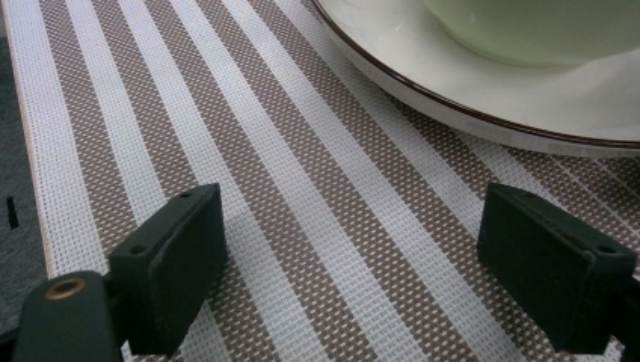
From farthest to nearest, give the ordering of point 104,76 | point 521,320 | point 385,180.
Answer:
point 104,76
point 385,180
point 521,320

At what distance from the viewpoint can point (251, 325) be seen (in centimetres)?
9.0

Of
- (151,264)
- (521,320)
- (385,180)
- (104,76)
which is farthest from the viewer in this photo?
(104,76)

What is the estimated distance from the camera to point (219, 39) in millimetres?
149

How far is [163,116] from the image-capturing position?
12.6 centimetres

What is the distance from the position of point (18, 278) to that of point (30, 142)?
856mm

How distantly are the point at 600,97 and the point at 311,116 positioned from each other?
0.381ft

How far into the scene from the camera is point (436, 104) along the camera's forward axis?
9.0 cm

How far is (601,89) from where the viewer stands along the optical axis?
13.3 cm

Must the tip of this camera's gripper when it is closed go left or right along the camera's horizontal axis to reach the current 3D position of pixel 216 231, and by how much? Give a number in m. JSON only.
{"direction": "left", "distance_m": 0.037}

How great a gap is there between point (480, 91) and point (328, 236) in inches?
3.50

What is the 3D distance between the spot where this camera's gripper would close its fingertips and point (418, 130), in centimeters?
3.9

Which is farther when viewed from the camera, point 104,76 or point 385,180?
point 104,76

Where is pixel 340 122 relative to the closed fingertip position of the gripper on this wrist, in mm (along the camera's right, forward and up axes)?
(-3, 13, 29)

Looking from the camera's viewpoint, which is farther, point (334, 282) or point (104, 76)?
point (104, 76)

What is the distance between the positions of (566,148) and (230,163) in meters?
0.102

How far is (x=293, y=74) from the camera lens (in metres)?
0.138

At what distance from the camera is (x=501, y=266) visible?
81 mm

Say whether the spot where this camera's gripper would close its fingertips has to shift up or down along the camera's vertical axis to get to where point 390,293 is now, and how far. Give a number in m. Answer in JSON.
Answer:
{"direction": "down", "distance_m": 0.026}

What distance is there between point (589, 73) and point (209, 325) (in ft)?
0.577

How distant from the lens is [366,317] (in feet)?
0.300

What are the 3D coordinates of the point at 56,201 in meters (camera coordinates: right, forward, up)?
(-0.088, 0.108, -0.007)

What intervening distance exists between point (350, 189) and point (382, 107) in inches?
1.54

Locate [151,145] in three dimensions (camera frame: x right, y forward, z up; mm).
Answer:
(-62, 120, 13)

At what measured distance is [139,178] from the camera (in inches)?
4.45

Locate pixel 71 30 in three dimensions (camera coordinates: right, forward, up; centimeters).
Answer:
(-11.6, 15.1, 7.0)
